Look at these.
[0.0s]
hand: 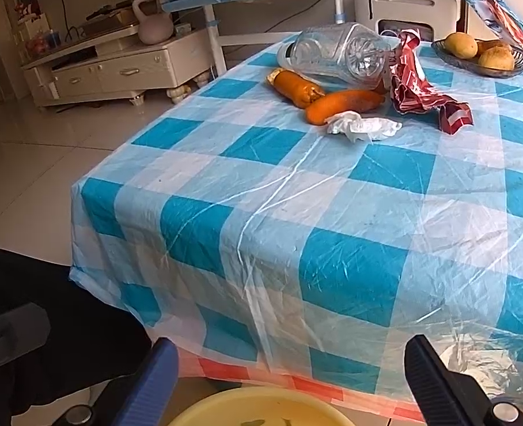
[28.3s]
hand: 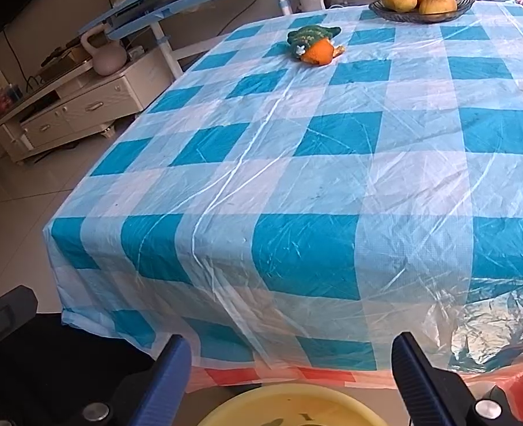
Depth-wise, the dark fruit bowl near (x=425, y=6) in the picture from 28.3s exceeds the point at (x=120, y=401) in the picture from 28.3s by 28 cm.
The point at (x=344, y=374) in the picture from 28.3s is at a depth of 27 cm.
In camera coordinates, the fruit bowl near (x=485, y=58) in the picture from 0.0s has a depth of 36 cm.
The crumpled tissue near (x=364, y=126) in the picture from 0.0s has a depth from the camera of 26 cm.
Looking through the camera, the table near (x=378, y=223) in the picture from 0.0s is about 19 cm away.
